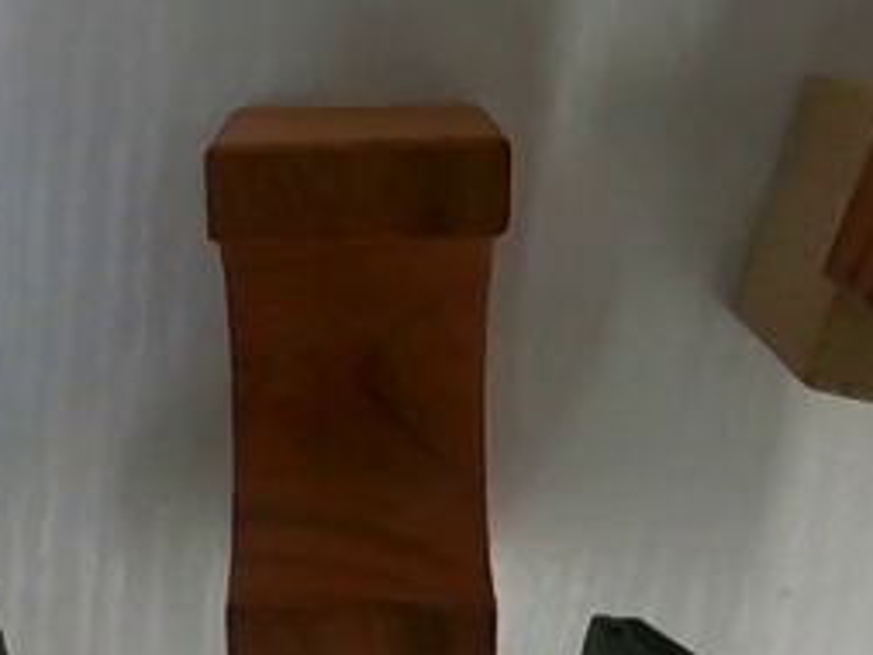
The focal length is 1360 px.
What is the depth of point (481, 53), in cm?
15.4
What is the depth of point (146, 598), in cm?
18.0
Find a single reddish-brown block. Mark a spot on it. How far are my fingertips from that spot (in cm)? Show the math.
Where the fingertips would meet: at (279, 651), depth ≈ 14.9 cm
Single reddish-brown block: at (357, 384), depth ≈ 15.7 cm
Forward = object depth - fingertip depth = 15.7 - 14.9 = 0.8 cm
Right of the fingertips ≈ 0.9 cm
Down from the fingertips ≈ -3.0 cm
Distance = sqrt(forward^2 + right^2 + down^2) = sqrt(0.8^2 + 0.9^2 + (-3.0)^2) = 3.2 cm
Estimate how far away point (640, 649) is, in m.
0.13
